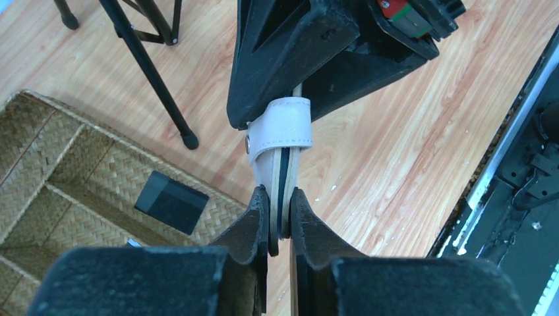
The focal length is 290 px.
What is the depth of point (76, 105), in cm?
39.8
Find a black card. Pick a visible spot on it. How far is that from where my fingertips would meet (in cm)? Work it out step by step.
Where the fingertips would meet: at (282, 194), depth ≈ 14.9 cm
Black card: at (170, 202), depth ≈ 36.2 cm
Ahead = object depth - fingertip depth = 36.2 - 14.9 = 21.3 cm
Right of the fingertips ≈ -14.4 cm
Down from the fingertips ≈ 3.6 cm
Distance = √(ahead² + right² + down²) = √(21.3² + (-14.4)² + 3.6²) = 26.0 cm
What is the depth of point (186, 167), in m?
0.375
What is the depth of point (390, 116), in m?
0.380
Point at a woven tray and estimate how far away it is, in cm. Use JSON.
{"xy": [39, 151], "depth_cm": 38.3}
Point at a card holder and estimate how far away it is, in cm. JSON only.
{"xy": [285, 131], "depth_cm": 12.2}
